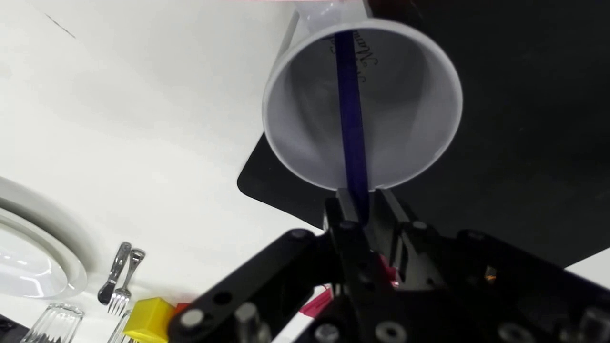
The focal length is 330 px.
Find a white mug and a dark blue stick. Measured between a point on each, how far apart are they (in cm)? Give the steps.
White mug: at (410, 86), depth ≈ 20.3 cm
Dark blue stick: at (352, 130), depth ≈ 16.7 cm
Gap in the image plane ≈ 5.2 cm
Depth gap = 20.3 - 16.7 = 3.6 cm
Total distance = √(gap in the image plane² + depth gap²) = √(5.2² + 3.6²) = 6.3 cm
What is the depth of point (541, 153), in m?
0.267
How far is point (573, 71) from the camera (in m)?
0.222
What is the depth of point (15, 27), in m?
0.236
